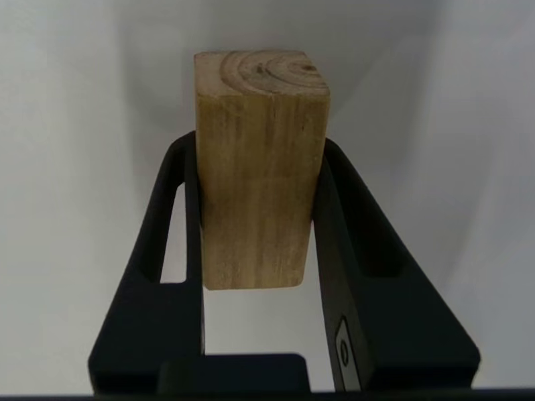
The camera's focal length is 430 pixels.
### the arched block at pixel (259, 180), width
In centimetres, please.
Approximately 2.8 cm.

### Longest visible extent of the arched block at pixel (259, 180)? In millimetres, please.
Roughly 64 mm at its longest.

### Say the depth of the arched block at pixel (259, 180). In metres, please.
The camera is 0.100 m from the arched block at pixel (259, 180).

